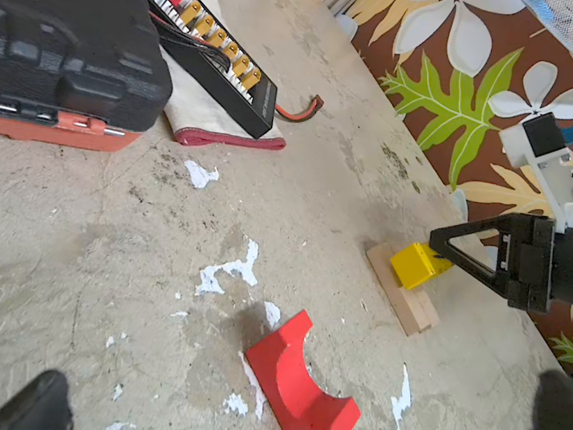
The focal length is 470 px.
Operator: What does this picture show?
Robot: It shows a robotic gripper at a yellow block beside a wooden block on a worn surface, with a red arch-shaped block, a black and orange case and a floral fabric nearby.
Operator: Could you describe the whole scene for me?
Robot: A worn, concrete-like surface with patches of peeling white holds a red arch-shaped block and a plain wooden block, with a yellow block at the black gripper on the right. At the top left are a black and orange case and a black device with a row of yellow connectors, resting partly on a pale cloth with a red edge. Along the upper right is a brown fabric printed with white flowers and green and tan leaves.
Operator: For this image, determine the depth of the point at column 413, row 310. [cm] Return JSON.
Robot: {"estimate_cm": 42.3}
